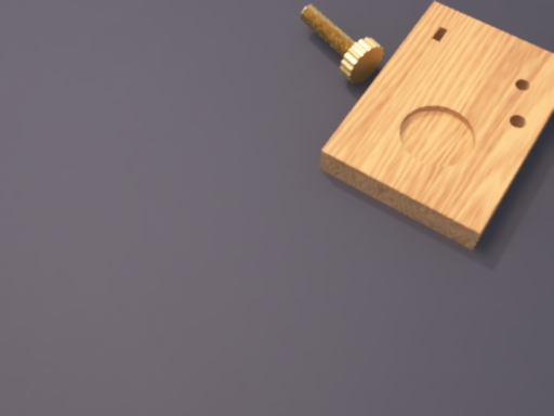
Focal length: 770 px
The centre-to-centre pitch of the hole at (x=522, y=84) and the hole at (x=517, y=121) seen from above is 2.9 centimeters.
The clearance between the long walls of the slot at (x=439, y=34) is 0.6 centimeters.
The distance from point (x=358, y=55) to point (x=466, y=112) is 7.3 centimeters.
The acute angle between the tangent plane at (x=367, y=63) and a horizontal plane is 90°.
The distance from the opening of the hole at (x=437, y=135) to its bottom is 0.5 centimeters.
